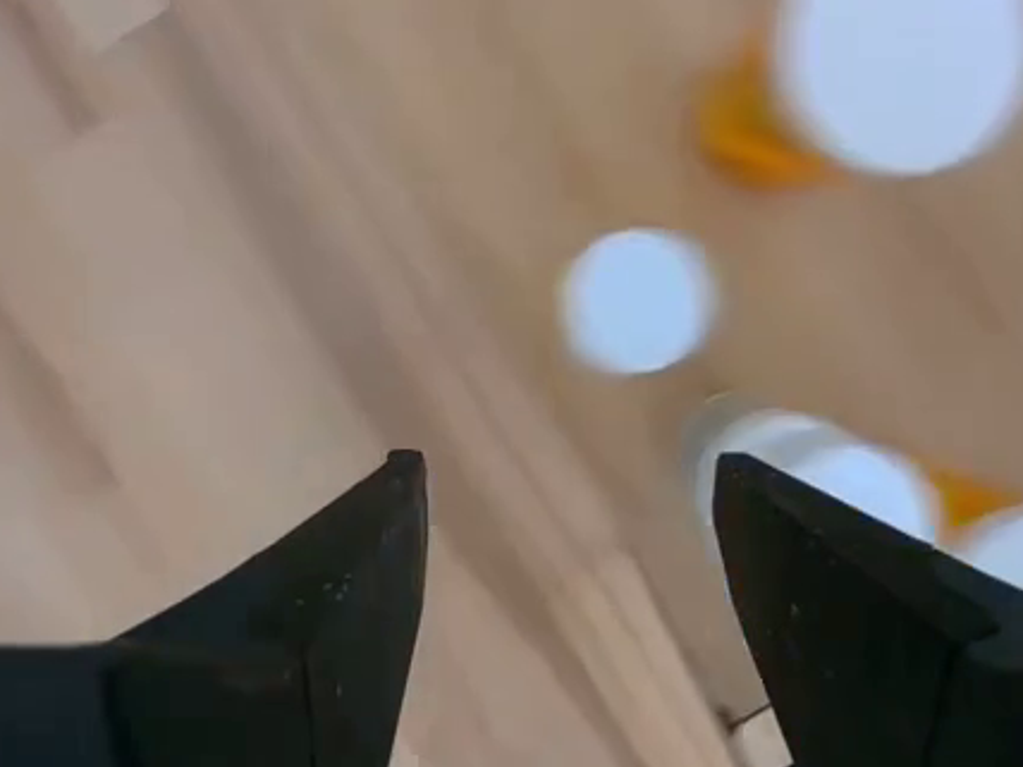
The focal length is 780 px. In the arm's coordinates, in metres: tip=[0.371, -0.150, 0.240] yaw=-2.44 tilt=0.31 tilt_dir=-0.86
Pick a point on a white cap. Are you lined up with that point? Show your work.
White cap: at (904, 60)
Where the gripper would land: (536, 361)
Error right in the image: about 0.056 m
Error up in the image: about 0.064 m
Image right, in the arm's axes = (cos(yaw), sin(yaw)) = (cos(-2.44), sin(-2.44)) = (-0.764, -0.645)
Image up, in the arm's axes = (-sin(yaw), cos(yaw)) = (0.645, -0.764)
Move = error right * image right + error up * image up = 0.056 * (-0.764, -0.645) + 0.064 * (0.645, -0.764) = (-0.002, -0.085) m
Goal = tip + move = (0.371, -0.150) + (-0.002, -0.085) = (0.369, -0.235) m
Distance to move = sqrt((-0.002)^2 + (-0.085)^2) = 0.085 m
Lined up (within 0.02 m)? 0.085 >= 0.02, so no
